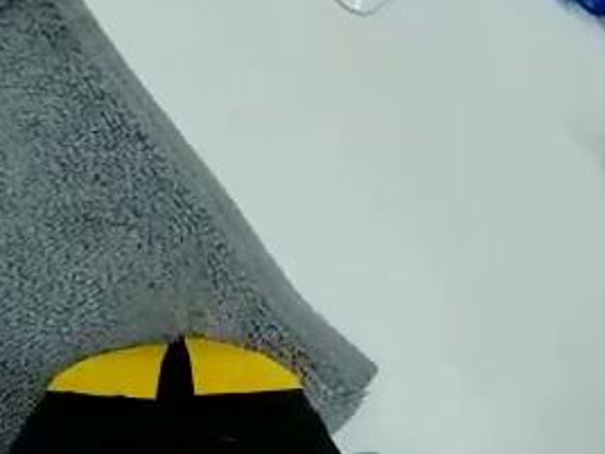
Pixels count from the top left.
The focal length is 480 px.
Between the surface at [186, 224] and the surface at [312, 91], the nearer to the camera turns out to be the surface at [186, 224].
The distance between the camera and the surface at [321, 193] comes out to 15.8 centimetres.
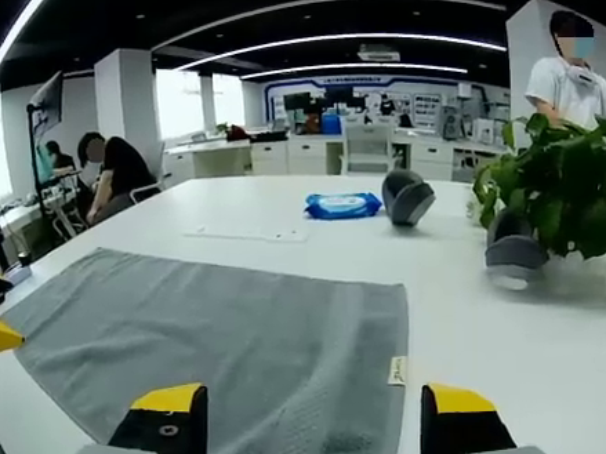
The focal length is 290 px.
Between the surface at [429, 282] and the surface at [232, 80], the nearer to the camera turns out to be the surface at [429, 282].
The distance between the camera and the surface at [414, 100] comes out to 566.8 centimetres.
